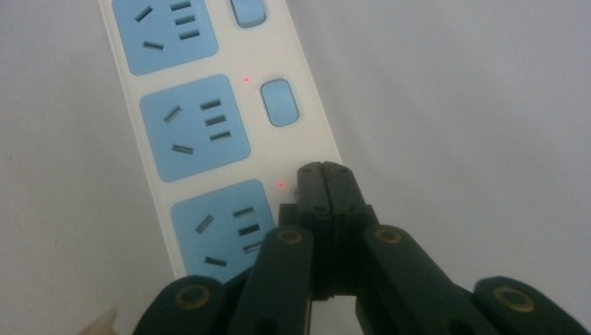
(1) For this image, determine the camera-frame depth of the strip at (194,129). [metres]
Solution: It's 0.11 m away.
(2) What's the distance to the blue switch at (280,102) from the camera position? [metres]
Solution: That's 0.12 m.
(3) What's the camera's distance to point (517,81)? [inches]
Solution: 6 in from the camera.
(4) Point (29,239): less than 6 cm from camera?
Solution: no
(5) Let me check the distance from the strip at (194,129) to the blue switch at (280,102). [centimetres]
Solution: 3 cm or so.
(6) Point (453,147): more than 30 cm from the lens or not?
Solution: no
